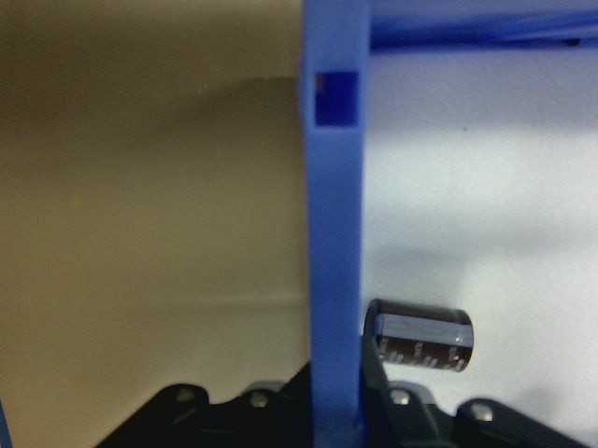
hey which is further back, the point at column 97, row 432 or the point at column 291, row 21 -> The point at column 97, row 432
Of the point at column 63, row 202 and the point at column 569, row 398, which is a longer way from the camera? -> The point at column 569, row 398
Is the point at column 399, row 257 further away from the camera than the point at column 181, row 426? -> Yes
